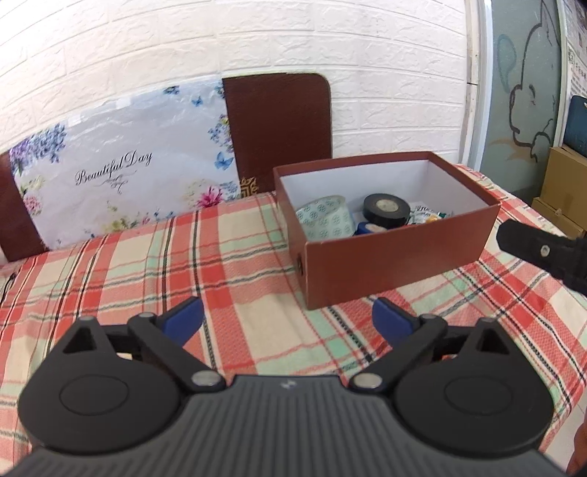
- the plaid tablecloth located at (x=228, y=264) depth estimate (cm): 38.2
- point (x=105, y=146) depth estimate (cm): 40.3
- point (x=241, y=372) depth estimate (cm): 24.7
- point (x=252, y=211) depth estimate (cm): 48.9
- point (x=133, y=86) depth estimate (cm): 38.5
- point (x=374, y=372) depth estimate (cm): 6.1
